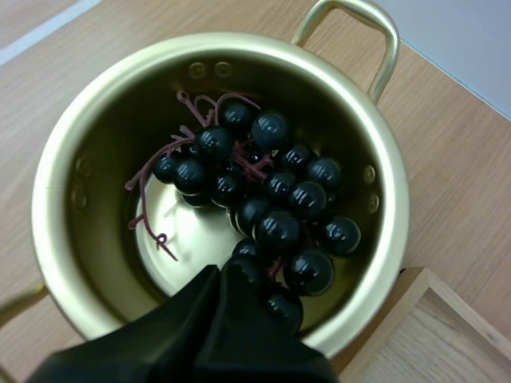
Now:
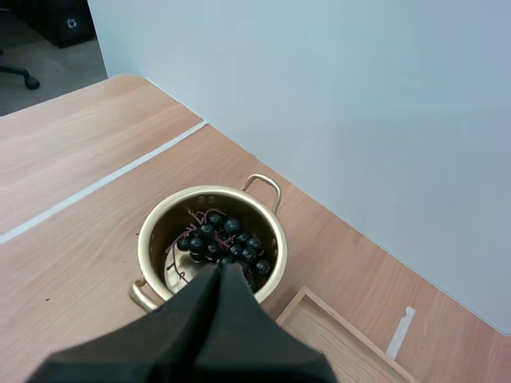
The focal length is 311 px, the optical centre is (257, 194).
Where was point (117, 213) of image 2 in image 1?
[56, 102]
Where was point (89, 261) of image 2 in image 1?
[2, 198]
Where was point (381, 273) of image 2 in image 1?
out of view
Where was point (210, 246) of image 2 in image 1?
[221, 181]
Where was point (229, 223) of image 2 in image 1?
[264, 123]
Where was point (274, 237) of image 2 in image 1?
[373, 163]
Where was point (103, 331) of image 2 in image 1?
[25, 338]
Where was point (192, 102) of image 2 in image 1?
out of view
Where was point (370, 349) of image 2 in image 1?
out of view
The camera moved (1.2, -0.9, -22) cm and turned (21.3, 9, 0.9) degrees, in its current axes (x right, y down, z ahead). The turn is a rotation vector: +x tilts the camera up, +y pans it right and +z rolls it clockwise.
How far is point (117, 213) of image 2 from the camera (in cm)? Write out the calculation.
In image 1: (56, 102)
Lens distortion: small
Without the rotation = (56, 102) rotated by (-21.3, -9, -0.9) degrees = (-12, 220)
Disparity in x = -12 - 117 = -129 px
Pixels from centre = -12 - 257 = -269 px
Depth = (focal length * move right - pixels from centre * move ahead) / disparity = (311 * 1.2 - (-269) * (-22)) / (-129) = (373.2 - 5918) / (-129) = -5544.8 / (-129) = 43.0 cm
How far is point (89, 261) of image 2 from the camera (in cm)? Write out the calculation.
In image 1: (2, 198)
Lens distortion: small
Without the rotation = (2, 198) rotated by (-21.3, -9, -0.9) degrees = (-122, 338)
Disparity in x = -122 - 89 = -211 px
Pixels from centre = -122 - 257 = -379 px
Depth = (focal length * move right - pixels from centre * move ahead) / disparity = (311 * 1.2 - (-379) * (-22)) / (-211) = (373.2 - 8338) / (-211) = -7964.8 / (-211) = 37.7 cm
